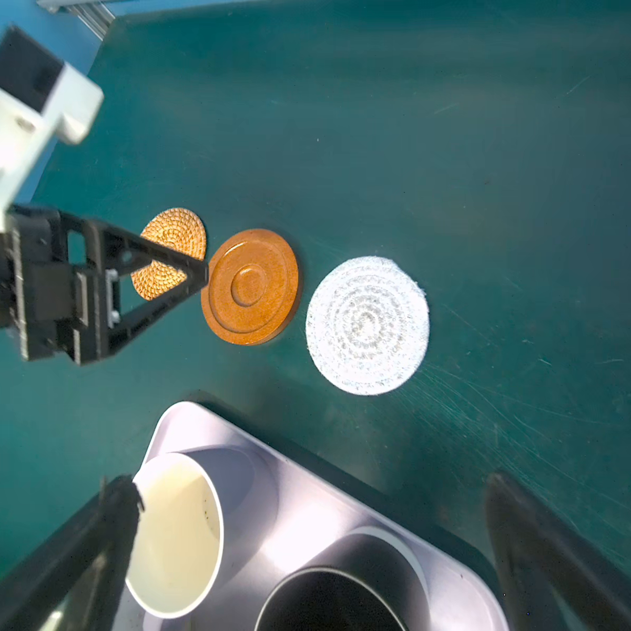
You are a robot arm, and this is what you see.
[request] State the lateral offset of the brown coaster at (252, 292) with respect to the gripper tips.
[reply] 4.5 centimeters left
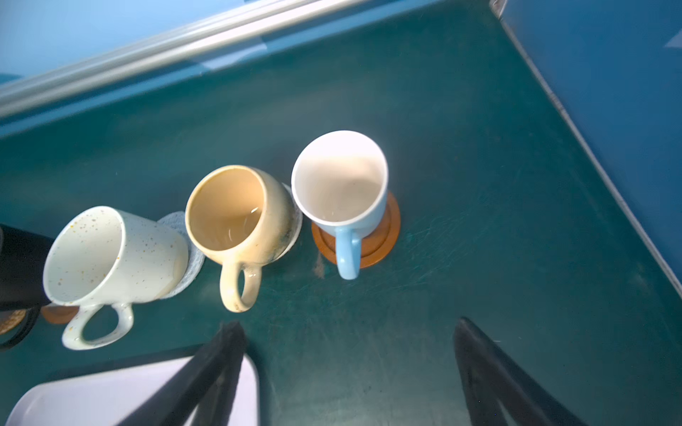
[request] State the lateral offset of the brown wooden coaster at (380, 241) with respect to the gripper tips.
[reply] 4.7 centimeters right
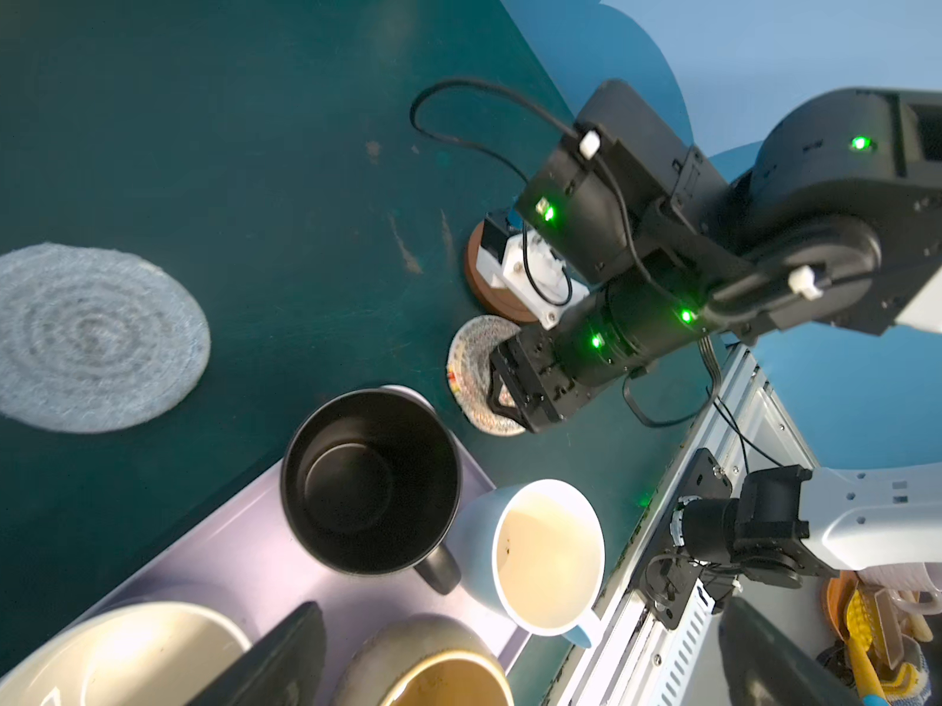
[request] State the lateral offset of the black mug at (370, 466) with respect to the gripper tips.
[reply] 10.5 centimeters left
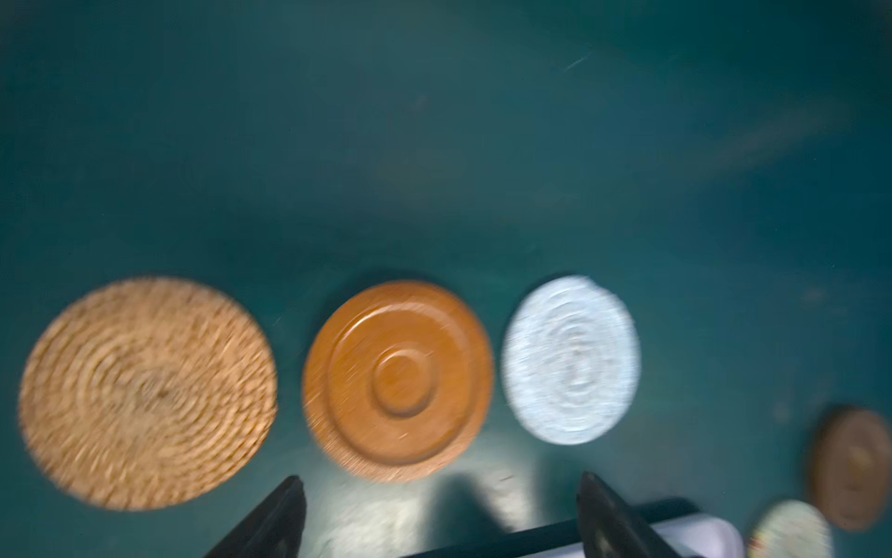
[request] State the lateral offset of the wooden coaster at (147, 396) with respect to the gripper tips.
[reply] 14.3 centimeters left
